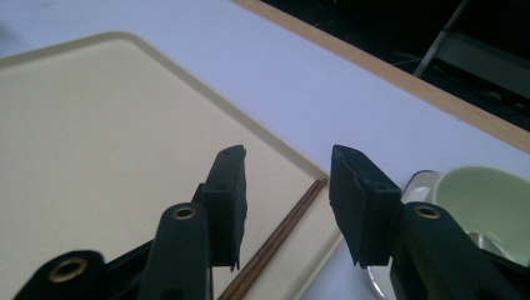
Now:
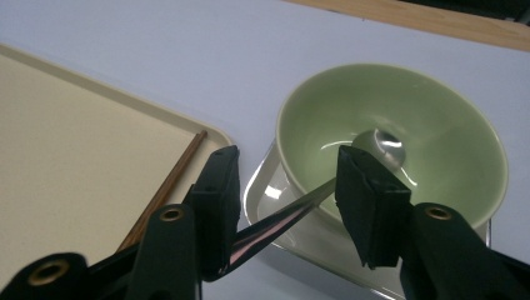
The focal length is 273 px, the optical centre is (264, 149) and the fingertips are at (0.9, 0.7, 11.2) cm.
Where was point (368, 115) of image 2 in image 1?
[479, 219]
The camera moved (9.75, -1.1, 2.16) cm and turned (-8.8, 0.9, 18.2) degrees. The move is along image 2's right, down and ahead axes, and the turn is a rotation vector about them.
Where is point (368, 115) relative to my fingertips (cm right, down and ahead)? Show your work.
In image 1: (479, 219)
Lens distortion: small
With the camera's turn undone = (479, 219) rotated by (8.8, -0.9, -18.2) degrees = (475, 108)
Shift in x = 475 - 368 = 107 px
Pixels from centre = 475 - 264 = 211 px
Depth = (focal length × move right - pixels from centre × move ahead) / shift = (273 × 9.75 - 211 × 2.16) / 107 = (2661.75 - 455.76) / 107 = 2205.99 / 107 = 20.6 cm
Right of the camera = (x - centre x) × depth / focal length = (368 - 264) × 20.6 / 273 = 7.8 cm
Down from the camera = (y - centre y) × depth / focal length = (115 - 149) × 20.6 / 273 = -2.6 cm
Offset = (right, down, depth) - fingertips = (7.8, -2.6, 20.6) - (0.9, 0.7, 11.2) = (6.9, -3.3, 9.4) cm
Between the fingers? no
